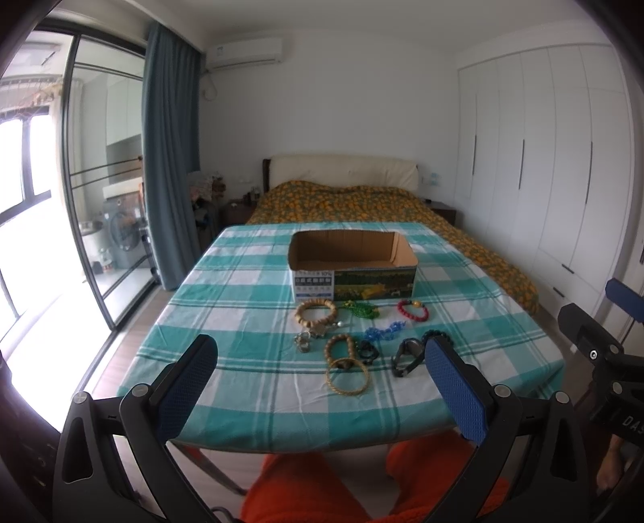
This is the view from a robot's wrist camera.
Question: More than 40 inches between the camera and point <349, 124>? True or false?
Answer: True.

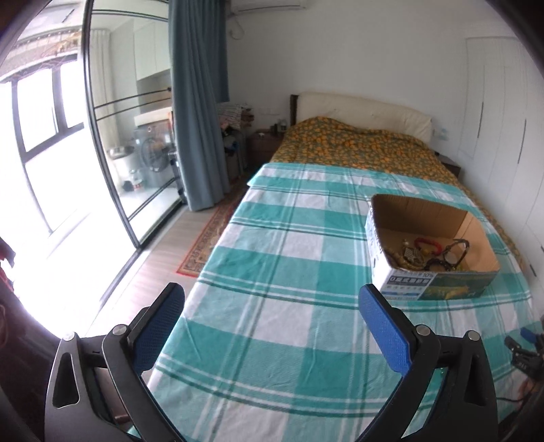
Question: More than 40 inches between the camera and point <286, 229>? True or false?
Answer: False.

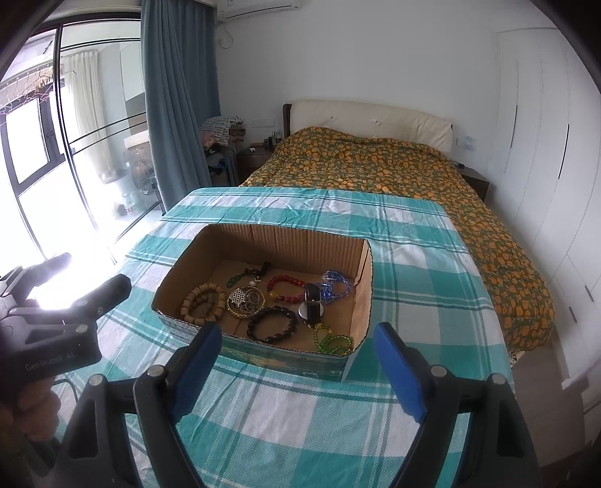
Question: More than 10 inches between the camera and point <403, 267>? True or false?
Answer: True.

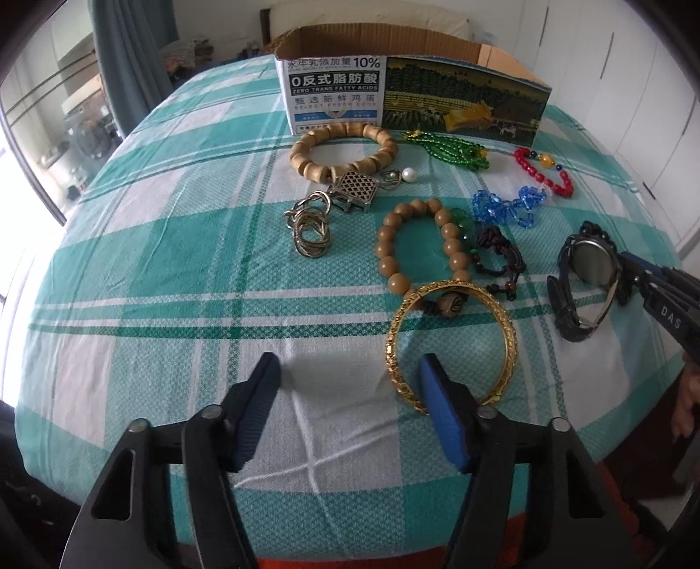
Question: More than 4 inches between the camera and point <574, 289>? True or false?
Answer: True.

